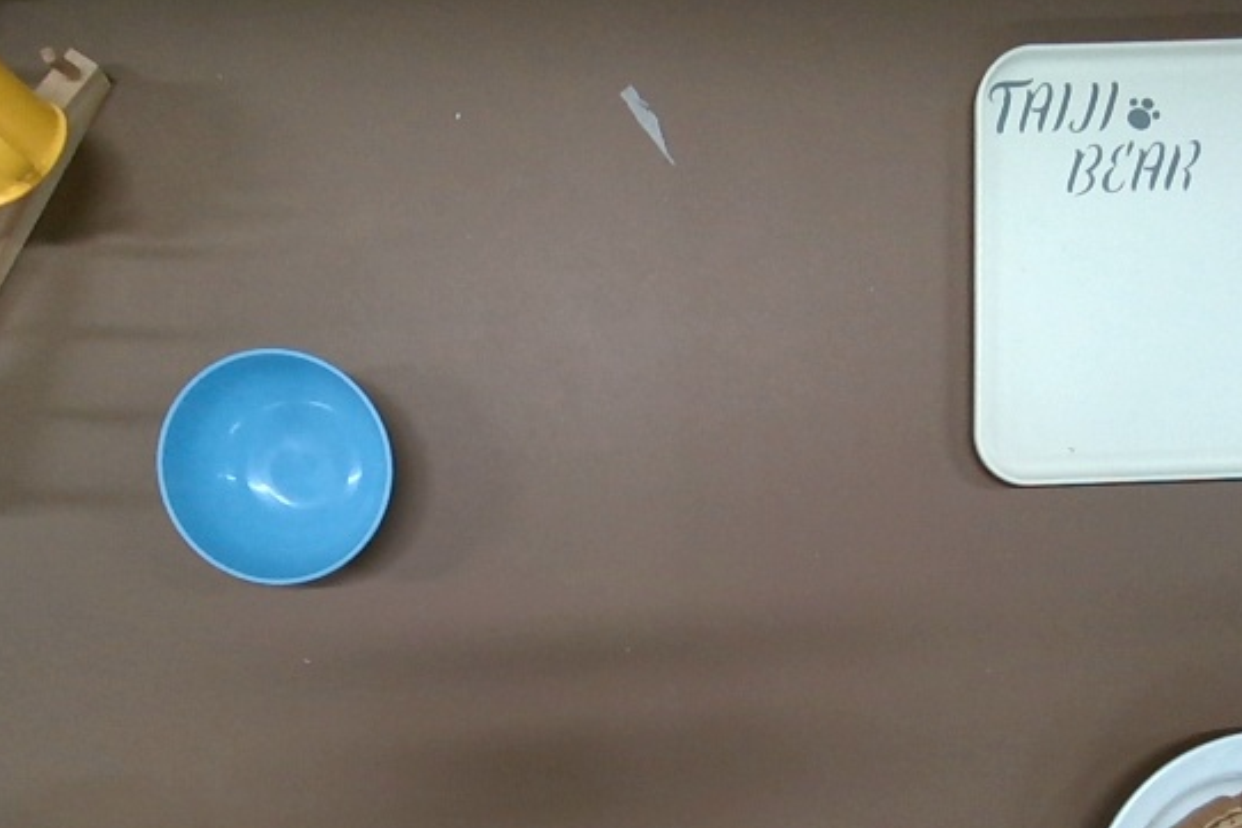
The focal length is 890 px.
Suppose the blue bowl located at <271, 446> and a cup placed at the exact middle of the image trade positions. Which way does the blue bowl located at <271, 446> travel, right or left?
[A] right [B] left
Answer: A
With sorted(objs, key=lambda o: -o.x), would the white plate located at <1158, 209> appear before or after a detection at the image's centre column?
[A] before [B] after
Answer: A
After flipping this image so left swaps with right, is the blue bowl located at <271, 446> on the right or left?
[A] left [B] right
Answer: B
